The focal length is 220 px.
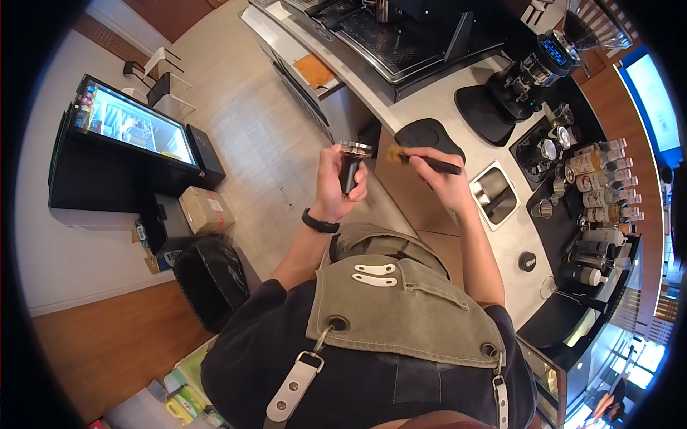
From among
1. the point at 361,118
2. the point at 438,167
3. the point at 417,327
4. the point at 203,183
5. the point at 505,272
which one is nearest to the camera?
the point at 417,327

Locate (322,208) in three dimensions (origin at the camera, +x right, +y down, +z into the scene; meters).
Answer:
(-0.048, -0.012, 0.359)

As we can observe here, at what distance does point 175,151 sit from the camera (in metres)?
1.26

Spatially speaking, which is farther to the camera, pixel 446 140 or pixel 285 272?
pixel 446 140

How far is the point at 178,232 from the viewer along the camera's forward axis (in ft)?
3.80

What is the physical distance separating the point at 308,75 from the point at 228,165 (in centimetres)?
119.0

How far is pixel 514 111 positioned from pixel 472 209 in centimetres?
51.0

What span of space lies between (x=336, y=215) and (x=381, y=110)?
404mm

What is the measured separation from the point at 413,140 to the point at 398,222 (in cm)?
91.4

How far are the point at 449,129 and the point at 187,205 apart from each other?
1501 millimetres

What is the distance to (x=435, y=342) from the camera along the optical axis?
0.650 ft

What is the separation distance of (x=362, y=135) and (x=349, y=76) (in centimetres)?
60.7

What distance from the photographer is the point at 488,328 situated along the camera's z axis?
0.757 ft

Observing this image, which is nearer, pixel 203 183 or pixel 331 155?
pixel 331 155

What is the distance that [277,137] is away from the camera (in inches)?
60.39

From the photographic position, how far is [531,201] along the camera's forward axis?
0.56m

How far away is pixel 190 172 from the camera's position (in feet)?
4.05

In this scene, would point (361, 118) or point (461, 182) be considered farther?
point (361, 118)

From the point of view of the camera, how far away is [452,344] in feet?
0.65

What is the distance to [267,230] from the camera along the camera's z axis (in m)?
1.52

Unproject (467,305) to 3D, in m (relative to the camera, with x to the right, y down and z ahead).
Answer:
(0.171, 0.133, 0.276)

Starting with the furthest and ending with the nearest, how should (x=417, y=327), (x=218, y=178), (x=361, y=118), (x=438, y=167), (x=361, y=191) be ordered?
(x=218, y=178) → (x=361, y=118) → (x=361, y=191) → (x=438, y=167) → (x=417, y=327)

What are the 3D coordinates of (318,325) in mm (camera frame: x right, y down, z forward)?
(-34, 109, 200)
